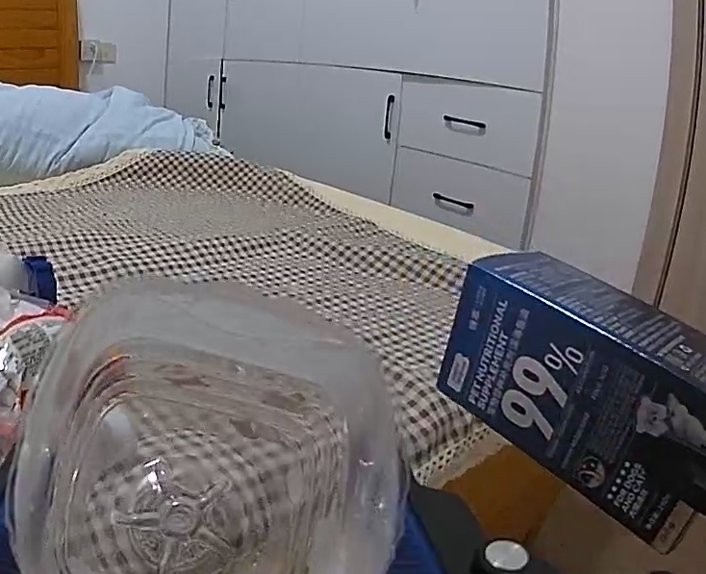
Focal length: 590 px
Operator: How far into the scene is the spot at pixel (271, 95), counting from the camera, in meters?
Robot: roughly 1.89 m
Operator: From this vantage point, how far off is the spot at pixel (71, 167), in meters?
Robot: roughly 0.98 m
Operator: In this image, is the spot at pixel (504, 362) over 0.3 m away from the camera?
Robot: no
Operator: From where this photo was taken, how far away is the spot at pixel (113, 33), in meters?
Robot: roughly 2.09 m
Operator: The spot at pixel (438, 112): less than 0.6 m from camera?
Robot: no
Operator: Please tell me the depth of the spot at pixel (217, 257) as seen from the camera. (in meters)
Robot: roughly 0.69 m
